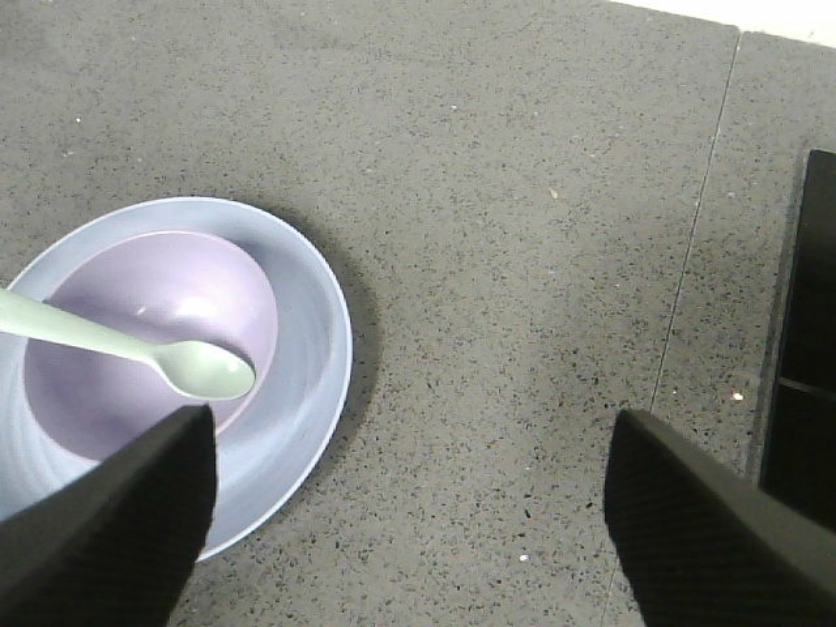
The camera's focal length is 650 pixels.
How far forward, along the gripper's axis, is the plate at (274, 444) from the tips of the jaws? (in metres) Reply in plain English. Ignoring sideways offset, the plate at (274, 444) is ahead of the fingertips along the approach axis by 0.213 m.
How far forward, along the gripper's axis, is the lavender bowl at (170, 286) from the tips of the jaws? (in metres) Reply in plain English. Ignoring sideways offset, the lavender bowl at (170, 286) is ahead of the fingertips along the approach axis by 0.281 m.
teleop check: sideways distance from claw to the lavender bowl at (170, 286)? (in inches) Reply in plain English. Lining my fingers up with the lavender bowl at (170, 286) takes a sideways move of 6.0 in left.
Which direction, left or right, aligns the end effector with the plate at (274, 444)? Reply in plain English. With respect to the fingers, the plate at (274, 444) is located on the left.
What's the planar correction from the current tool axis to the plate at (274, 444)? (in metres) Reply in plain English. The sideways and vertical offset from the gripper's axis to the plate at (274, 444) is 0.080 m left and 0.141 m down.
